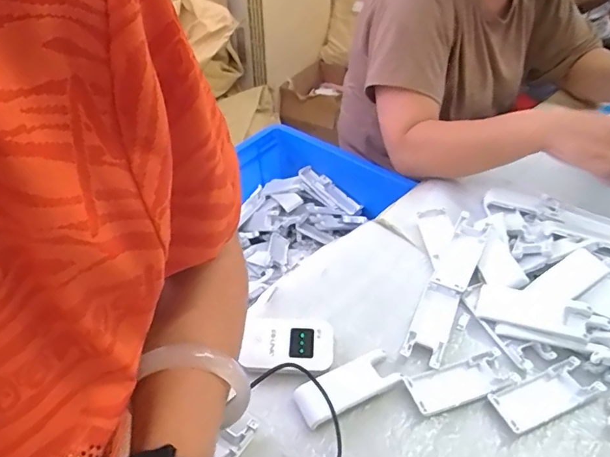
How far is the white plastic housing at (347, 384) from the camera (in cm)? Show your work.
Opposite edges: (306, 424), (400, 373)
Real size ≈ 10.5 cm
Size in pixels = √((400 − 306)² + (424 − 373)²) = 107 px
Focal length ≈ 470 px
Distance from the camera = focal length × real size / size in pixels = 470 × 10.5 / 107 = 46.1 cm
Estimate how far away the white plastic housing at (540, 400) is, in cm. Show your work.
Opposite edges: (508, 425), (601, 382)
Real size ≈ 9.8 cm
Size in pixels = √((601 − 508)² + (425 − 382)²) = 102 px
Distance from the camera = focal length × real size / size in pixels = 470 × 9.8 / 102 = 45.2 cm
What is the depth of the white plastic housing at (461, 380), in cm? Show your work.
Opposite edges: (415, 404), (516, 373)
Real size ≈ 10.3 cm
Size in pixels = √((516 − 415)² + (404 − 373)²) = 106 px
Distance from the camera = focal length × real size / size in pixels = 470 × 10.3 / 106 = 45.7 cm
